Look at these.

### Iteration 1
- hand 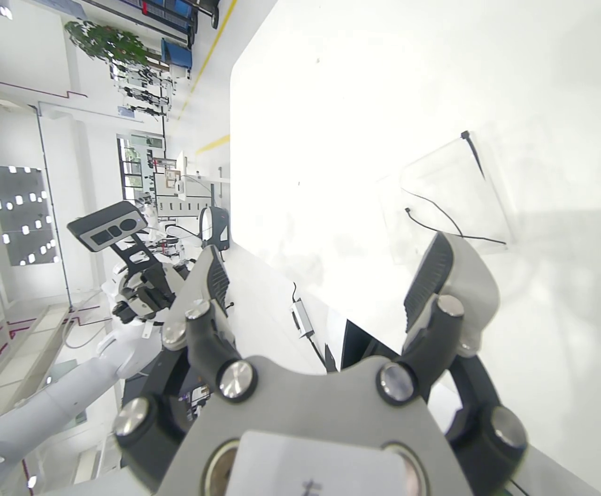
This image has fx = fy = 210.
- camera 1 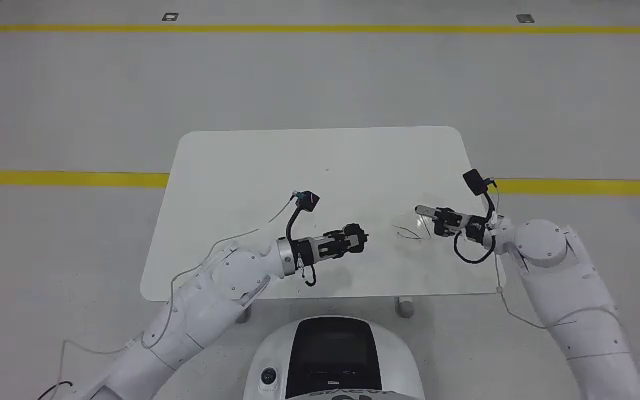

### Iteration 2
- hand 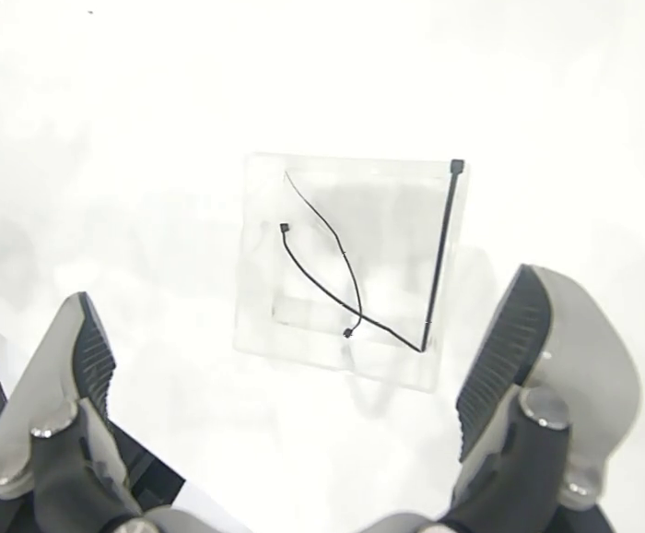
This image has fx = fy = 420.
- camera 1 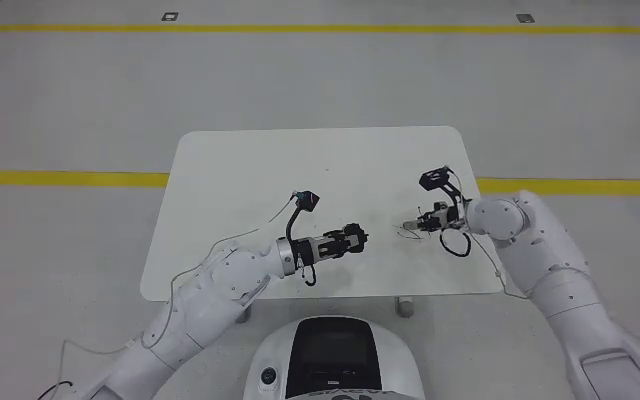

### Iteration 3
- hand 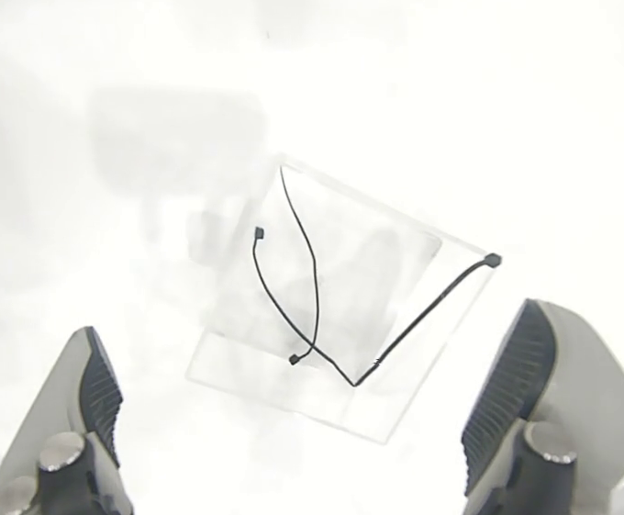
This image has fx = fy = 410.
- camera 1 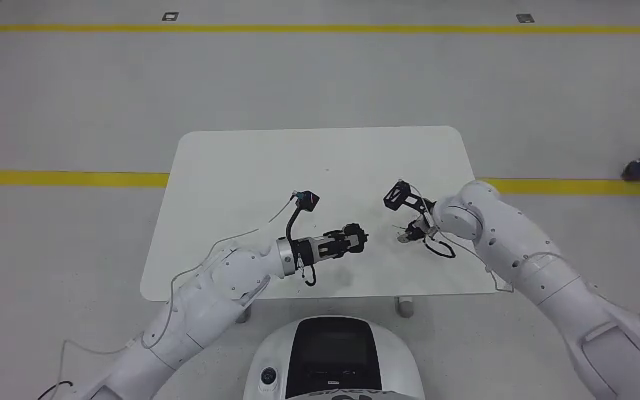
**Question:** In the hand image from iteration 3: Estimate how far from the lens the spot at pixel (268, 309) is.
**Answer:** 0.20 m

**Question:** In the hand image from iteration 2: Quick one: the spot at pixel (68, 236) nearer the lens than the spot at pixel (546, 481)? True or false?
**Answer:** false

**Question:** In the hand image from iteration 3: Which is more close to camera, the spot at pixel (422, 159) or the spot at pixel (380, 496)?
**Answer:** the spot at pixel (422, 159)

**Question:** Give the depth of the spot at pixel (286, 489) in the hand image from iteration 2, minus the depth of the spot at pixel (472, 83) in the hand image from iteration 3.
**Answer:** 0.06 m

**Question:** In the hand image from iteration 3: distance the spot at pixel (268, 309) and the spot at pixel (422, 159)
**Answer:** 0.10 m

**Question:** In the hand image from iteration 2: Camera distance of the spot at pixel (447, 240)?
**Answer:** 0.20 m

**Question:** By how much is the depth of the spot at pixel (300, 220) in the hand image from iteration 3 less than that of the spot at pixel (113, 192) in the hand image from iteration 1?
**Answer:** 4.96 m

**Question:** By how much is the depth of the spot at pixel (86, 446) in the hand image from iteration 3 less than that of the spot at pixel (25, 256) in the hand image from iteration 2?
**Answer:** 0.19 m

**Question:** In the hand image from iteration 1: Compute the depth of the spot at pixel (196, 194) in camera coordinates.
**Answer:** 3.27 m

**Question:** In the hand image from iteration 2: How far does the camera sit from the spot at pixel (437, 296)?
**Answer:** 0.21 m

